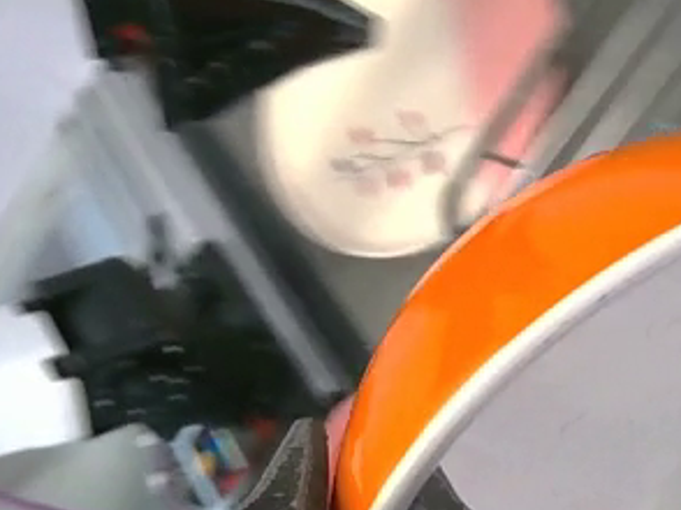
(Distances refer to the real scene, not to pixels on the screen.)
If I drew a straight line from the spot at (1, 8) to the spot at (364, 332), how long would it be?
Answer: The Euclidean distance from the spot at (1, 8) to the spot at (364, 332) measures 0.376 metres.
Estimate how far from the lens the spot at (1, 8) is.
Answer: Seen from the camera, the spot at (1, 8) lies at a depth of 0.684 metres.
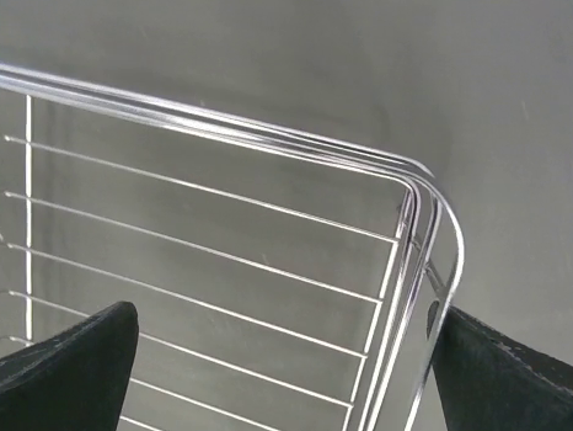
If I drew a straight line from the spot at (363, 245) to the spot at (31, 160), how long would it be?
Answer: The Euclidean distance from the spot at (363, 245) to the spot at (31, 160) measures 0.200 metres.
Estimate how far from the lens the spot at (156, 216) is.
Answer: Seen from the camera, the spot at (156, 216) lies at a depth of 0.270 metres.
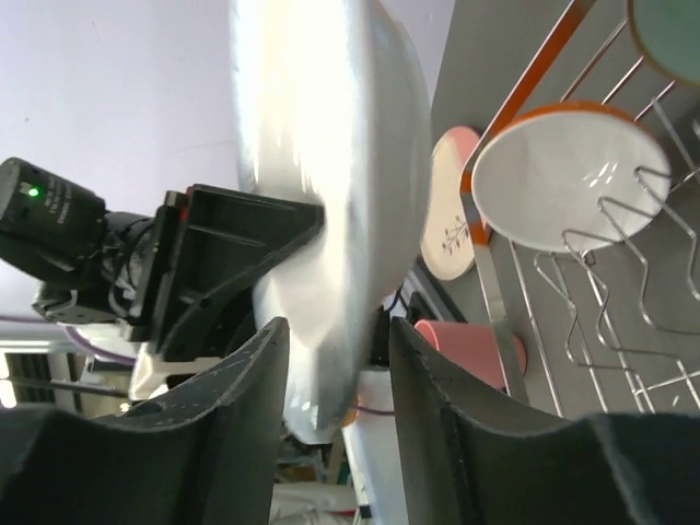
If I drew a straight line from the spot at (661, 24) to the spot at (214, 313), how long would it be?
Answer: The Euclidean distance from the spot at (661, 24) to the spot at (214, 313) measures 0.260 metres.
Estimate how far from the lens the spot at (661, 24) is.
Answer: Seen from the camera, the spot at (661, 24) lies at a depth of 0.196 metres.
